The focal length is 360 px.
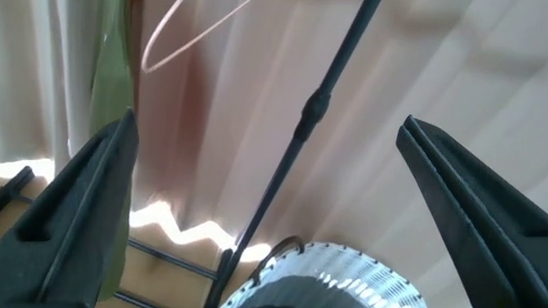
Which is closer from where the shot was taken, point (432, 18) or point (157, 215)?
point (432, 18)

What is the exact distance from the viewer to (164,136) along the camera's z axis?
1.00 metres

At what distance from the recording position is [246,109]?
90.3 centimetres

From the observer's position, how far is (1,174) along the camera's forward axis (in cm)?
109.9

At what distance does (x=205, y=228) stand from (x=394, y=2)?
903 mm

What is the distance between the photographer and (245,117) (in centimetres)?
92.2

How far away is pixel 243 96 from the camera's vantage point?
2.869 ft

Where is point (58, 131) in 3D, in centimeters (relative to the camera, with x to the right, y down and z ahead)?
(-62.5, -6.4, 100.6)

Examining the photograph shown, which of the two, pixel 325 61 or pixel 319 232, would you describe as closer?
pixel 325 61

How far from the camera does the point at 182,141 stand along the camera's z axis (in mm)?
1012

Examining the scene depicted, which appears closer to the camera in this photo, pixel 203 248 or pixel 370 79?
pixel 370 79

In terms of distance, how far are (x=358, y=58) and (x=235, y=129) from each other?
1.159 ft

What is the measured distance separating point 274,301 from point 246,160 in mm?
391

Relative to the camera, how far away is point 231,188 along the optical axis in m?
1.14

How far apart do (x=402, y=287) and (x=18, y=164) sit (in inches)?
46.69

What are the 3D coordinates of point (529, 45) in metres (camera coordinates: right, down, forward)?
(0.504, -0.217, 0.752)

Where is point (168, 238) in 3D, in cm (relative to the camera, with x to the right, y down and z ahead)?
(-34.8, 28.1, 118.8)

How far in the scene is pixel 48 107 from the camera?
93.2 cm

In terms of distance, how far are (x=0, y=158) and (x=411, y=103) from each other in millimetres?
1243

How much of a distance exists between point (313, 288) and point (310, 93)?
496mm

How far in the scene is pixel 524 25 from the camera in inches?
28.47
